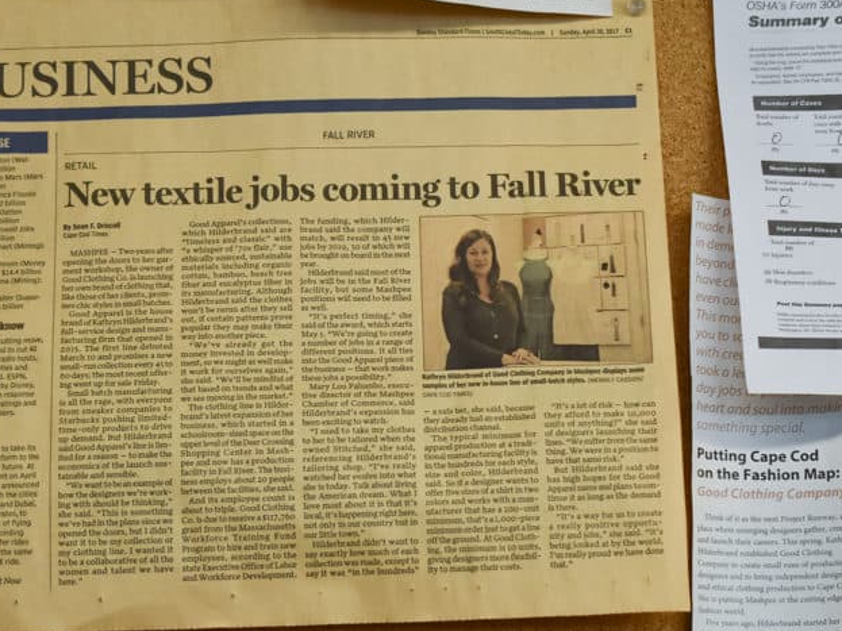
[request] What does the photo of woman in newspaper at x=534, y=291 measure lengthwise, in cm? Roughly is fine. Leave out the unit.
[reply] 9
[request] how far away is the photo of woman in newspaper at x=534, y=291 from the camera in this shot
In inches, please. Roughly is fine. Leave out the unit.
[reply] 20
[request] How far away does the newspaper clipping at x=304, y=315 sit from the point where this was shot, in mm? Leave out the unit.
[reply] 495
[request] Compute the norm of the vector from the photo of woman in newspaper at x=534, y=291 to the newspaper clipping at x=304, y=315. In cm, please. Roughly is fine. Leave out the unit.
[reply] 9
